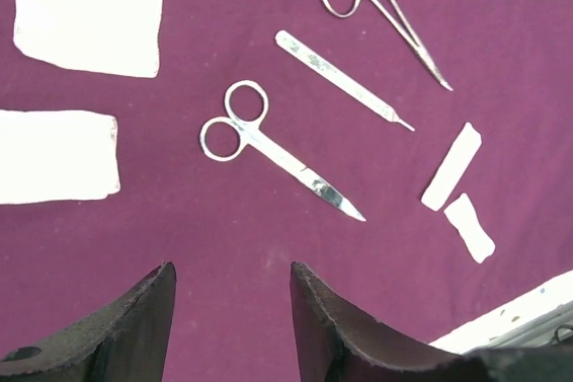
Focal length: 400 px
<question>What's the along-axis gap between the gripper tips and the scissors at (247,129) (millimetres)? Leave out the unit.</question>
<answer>115</answer>
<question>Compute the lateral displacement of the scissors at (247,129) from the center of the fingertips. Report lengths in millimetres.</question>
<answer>right by 4</answer>
